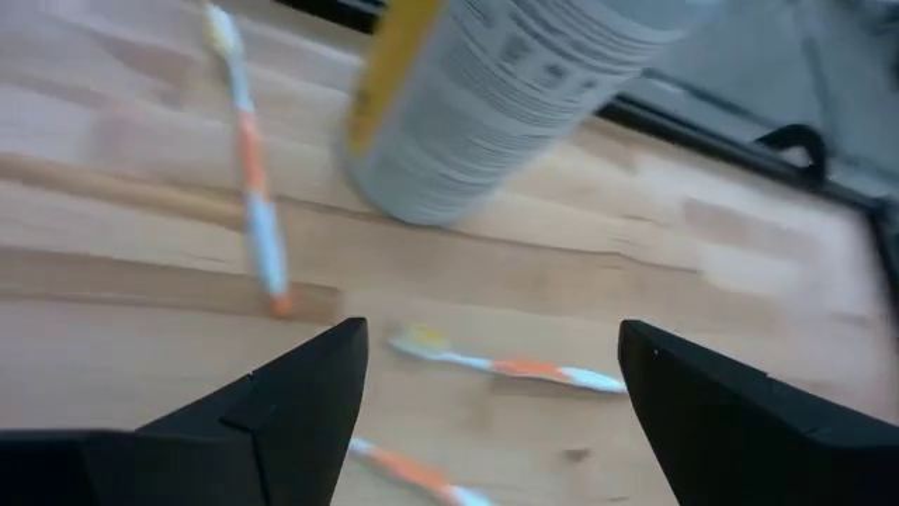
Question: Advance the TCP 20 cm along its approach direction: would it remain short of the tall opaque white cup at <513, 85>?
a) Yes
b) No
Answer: b

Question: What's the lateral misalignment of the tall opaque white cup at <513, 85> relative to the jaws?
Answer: Right: 13 mm.

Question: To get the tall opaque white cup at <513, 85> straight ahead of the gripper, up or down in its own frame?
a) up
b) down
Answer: a

